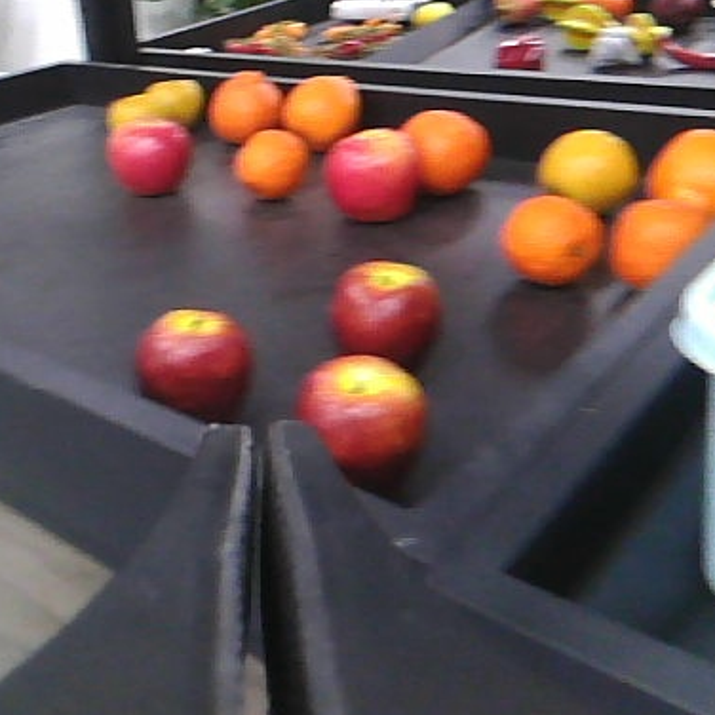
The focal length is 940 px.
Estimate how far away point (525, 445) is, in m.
0.456
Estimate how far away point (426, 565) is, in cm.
38.1
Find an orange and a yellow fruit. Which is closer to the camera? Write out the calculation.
Orange: at (550, 236), depth ≈ 73.3 cm
Yellow fruit: at (588, 166), depth ≈ 85.4 cm
Comparison: 73.3 < 85.4
Closer to the camera: orange
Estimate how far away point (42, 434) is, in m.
0.556
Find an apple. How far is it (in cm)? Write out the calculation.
Location: (194, 354)
Opposite edges: (139, 338), (247, 380)
Apparent size = √((247 - 139)² + (380 - 338)²) = 116 px
Physical size ≈ 7.4 cm
Depth = focal length × physical size / apparent size = 940 × 7.4 / 116 = 60.0 cm
